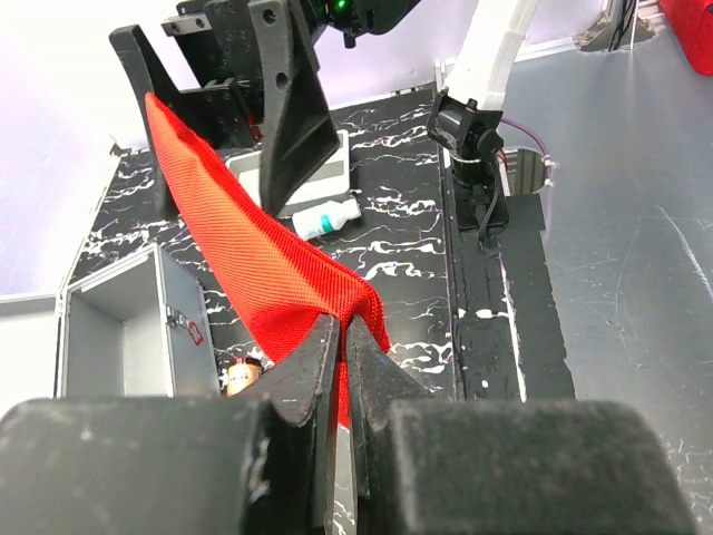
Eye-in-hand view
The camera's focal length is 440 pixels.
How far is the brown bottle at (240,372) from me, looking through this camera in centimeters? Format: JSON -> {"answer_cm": 56.0}
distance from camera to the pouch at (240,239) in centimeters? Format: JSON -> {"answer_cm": 16.4}
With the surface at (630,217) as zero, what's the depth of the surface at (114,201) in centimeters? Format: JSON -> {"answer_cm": 35.1}
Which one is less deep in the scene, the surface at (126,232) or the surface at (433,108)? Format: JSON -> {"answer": "surface at (433,108)"}
